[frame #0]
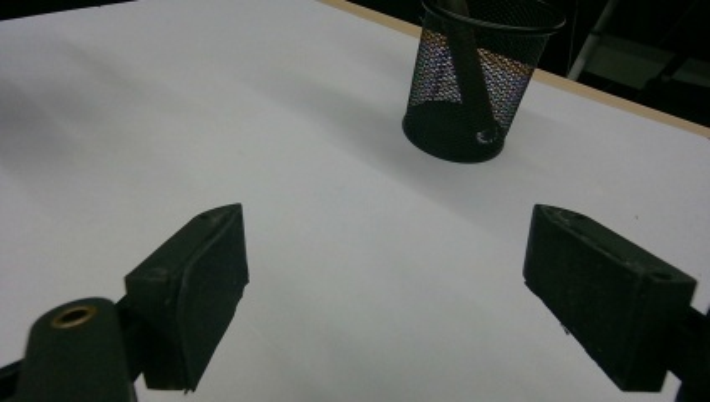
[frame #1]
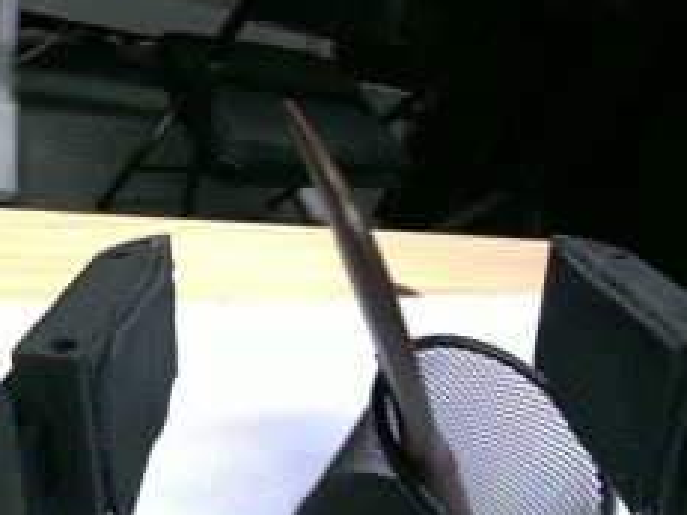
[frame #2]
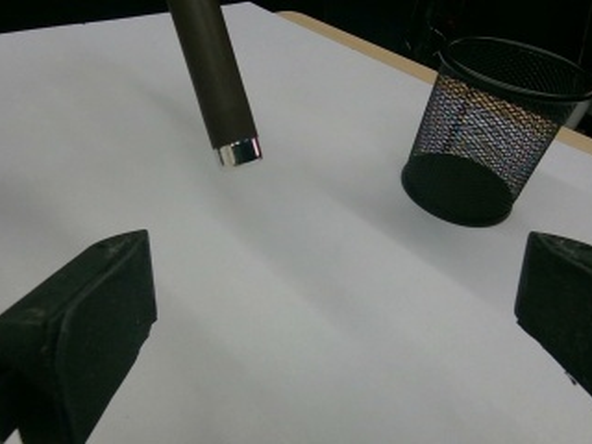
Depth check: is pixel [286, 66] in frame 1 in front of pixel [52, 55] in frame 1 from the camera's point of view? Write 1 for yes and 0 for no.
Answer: 1
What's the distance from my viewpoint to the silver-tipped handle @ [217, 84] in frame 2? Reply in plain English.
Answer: Somewhere near 15 centimetres.
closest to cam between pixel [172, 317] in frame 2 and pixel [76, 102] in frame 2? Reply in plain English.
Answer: Should be pixel [172, 317] in frame 2.
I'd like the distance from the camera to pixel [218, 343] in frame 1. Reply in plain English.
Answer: About 34 centimetres.
